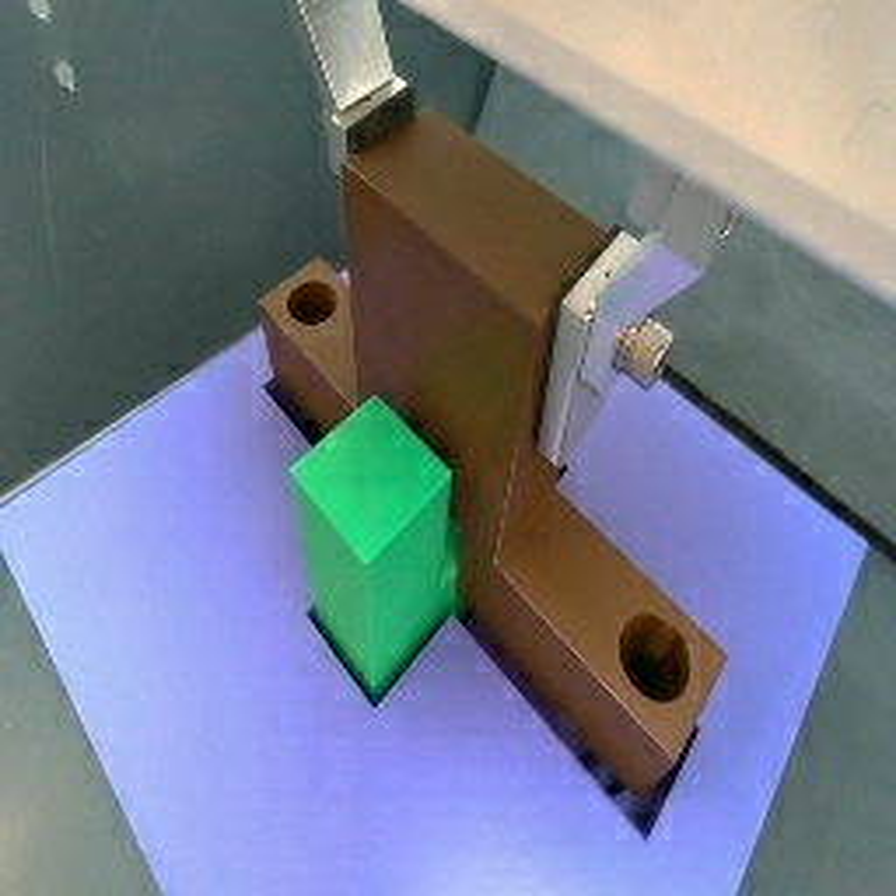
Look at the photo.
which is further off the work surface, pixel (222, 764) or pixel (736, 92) It's pixel (736, 92).
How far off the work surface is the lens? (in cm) It's 16.2 cm up.
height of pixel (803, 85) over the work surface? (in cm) It's 14.0 cm up.
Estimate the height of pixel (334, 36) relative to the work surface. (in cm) Its height is 11.3 cm.
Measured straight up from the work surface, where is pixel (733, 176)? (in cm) It's 13.0 cm up.
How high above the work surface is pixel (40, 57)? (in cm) It's 6.3 cm up.
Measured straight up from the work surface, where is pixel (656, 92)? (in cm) Its height is 13.4 cm.
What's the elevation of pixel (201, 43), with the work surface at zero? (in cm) It's 5.5 cm up.
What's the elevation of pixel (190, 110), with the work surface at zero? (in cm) It's 3.6 cm up.
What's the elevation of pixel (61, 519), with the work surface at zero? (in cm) It's 0.0 cm up.
